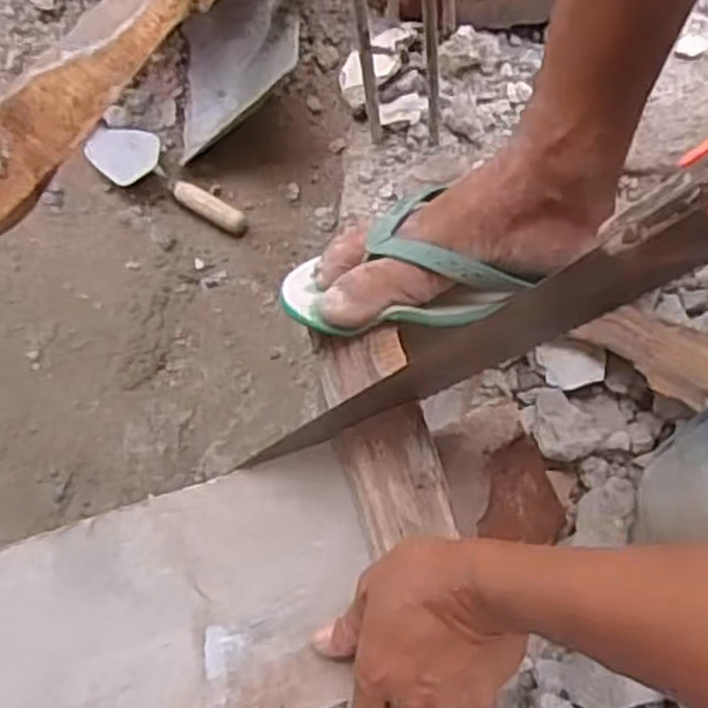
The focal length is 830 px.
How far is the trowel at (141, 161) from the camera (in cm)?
117.6
